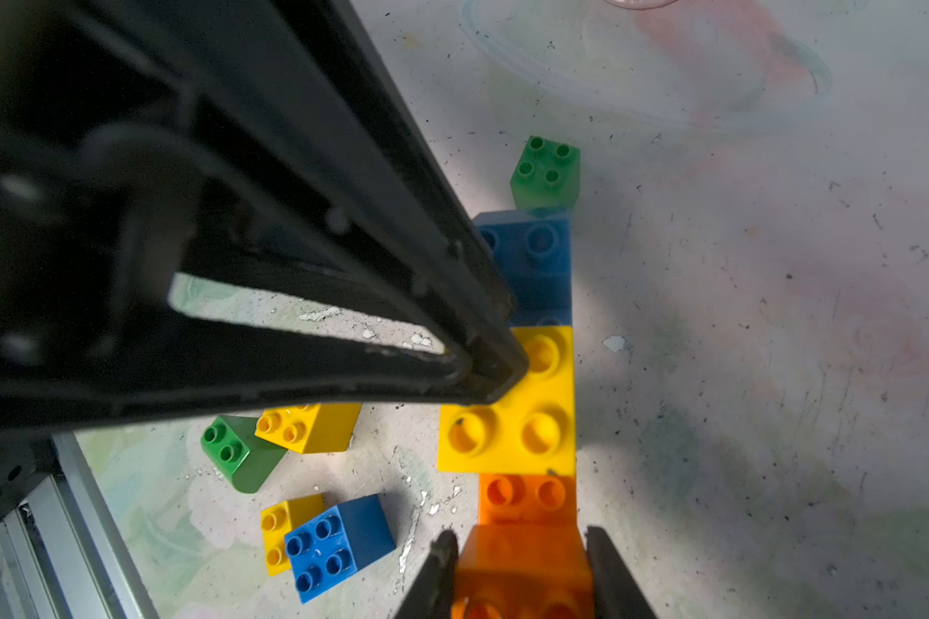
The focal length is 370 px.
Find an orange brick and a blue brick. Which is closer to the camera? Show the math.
Orange brick: at (524, 593), depth ≈ 7.4 cm
Blue brick: at (333, 546), depth ≈ 17.9 cm
Compare the depths: 7.4 < 17.9
Answer: orange brick
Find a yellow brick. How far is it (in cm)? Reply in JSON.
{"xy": [304, 428], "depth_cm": 19.5}
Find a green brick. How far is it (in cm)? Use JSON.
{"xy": [243, 456], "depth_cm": 20.8}
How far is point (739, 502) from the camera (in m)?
0.193
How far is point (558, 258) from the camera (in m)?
0.100
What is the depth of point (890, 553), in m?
0.179
